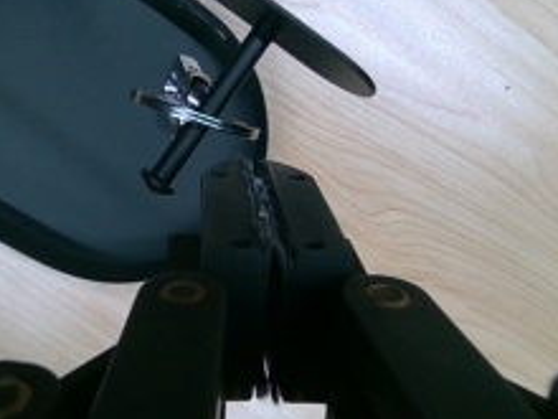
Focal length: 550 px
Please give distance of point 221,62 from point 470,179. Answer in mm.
Looks like 162 mm.
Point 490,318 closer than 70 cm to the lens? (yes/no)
Yes
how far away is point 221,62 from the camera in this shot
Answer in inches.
It's about 11.7 in away.
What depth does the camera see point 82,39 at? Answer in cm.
Roughly 28.0 cm.
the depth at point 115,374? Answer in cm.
The depth is 5.8 cm.
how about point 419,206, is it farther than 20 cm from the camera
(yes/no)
Yes
